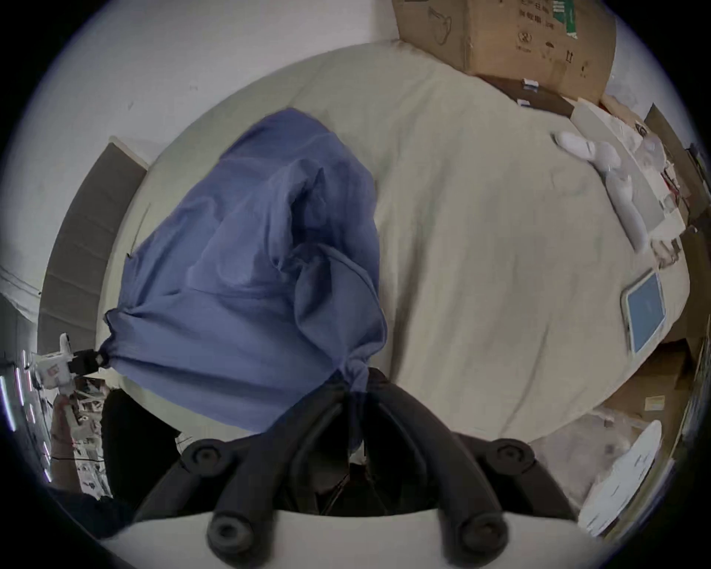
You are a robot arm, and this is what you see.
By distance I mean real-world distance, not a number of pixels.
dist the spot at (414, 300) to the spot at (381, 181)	128 mm.
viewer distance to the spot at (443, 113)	221 mm.
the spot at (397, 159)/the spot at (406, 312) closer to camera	The spot at (406, 312).
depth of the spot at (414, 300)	161 mm.
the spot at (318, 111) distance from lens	283 mm.
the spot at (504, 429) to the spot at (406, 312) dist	131 mm.
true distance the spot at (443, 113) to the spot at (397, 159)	136 mm.
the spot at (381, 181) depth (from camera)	202 mm.
